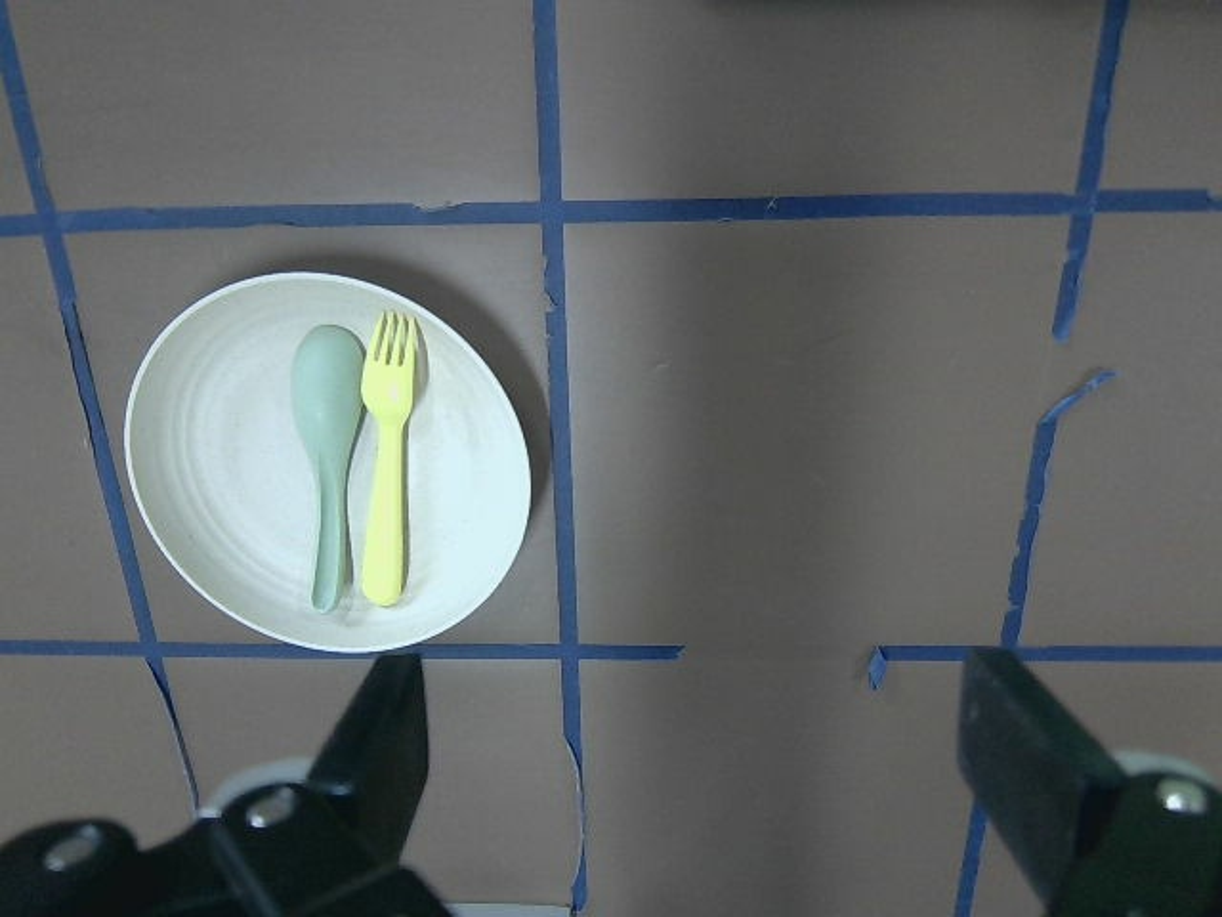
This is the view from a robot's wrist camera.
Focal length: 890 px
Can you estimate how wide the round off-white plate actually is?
approximately 19.7 cm

